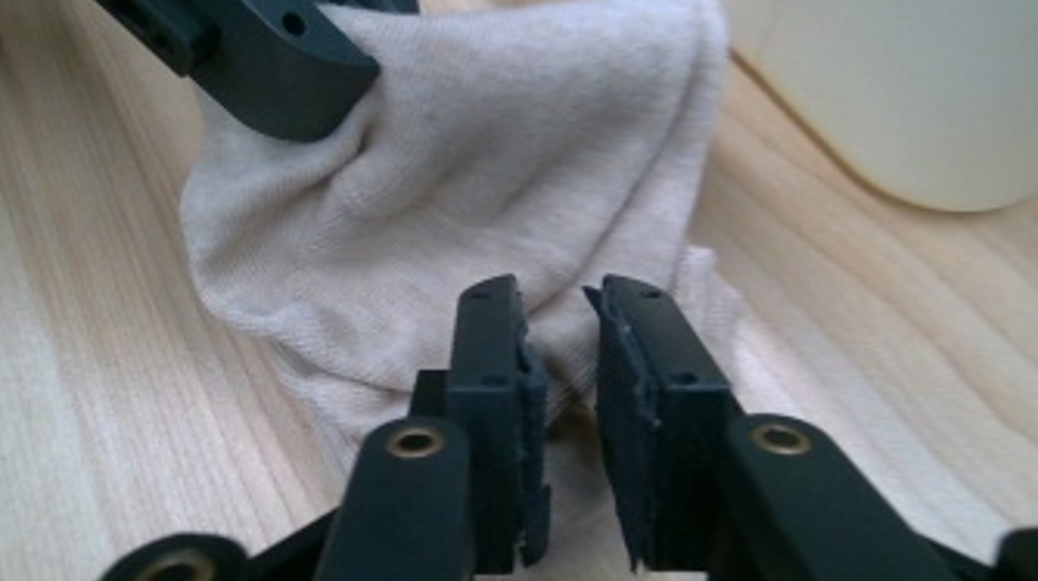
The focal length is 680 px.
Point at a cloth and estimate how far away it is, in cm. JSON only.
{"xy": [511, 163], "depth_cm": 9.2}
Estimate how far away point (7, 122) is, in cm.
15.5
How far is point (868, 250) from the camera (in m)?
0.139
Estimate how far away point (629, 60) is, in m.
0.088
